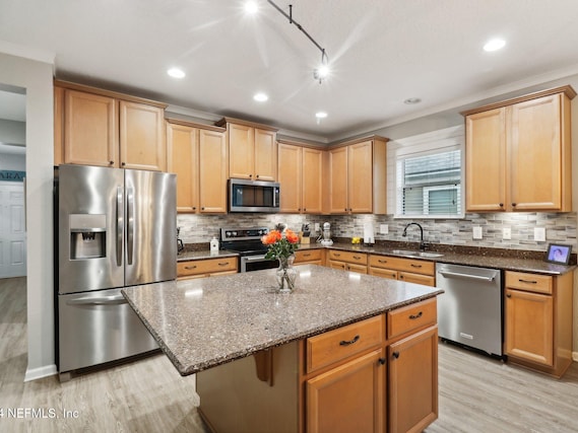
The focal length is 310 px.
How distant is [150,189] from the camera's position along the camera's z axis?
2.99 metres

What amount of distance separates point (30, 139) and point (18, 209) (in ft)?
18.4

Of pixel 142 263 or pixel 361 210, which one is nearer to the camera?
pixel 142 263

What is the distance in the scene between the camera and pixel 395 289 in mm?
1912

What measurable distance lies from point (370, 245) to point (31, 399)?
155 inches

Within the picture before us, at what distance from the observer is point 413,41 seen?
2.37 meters

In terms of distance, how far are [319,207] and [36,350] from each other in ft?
12.3

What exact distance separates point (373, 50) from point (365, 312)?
6.98 feet

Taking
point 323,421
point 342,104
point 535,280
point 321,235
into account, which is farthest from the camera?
point 321,235

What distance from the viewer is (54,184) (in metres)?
2.73

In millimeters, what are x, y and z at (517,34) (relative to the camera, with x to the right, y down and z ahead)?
(1697, -1349, 2271)

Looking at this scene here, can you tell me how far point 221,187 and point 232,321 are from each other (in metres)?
2.76

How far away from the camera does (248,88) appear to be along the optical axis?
330 cm

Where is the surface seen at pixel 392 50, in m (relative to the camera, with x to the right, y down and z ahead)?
(0.85, -1.36, 2.50)

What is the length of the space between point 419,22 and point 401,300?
6.23 ft

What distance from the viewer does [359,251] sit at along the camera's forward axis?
13.1 feet

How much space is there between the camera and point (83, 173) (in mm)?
2656

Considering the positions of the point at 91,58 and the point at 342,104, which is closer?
the point at 91,58

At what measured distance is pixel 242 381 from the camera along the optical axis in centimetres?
163

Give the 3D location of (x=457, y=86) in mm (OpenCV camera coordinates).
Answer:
(1771, -1365, 3218)

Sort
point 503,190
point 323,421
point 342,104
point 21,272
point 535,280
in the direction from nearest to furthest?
1. point 323,421
2. point 535,280
3. point 503,190
4. point 342,104
5. point 21,272

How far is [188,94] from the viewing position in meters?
3.46

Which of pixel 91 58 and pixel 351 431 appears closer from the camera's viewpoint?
pixel 351 431
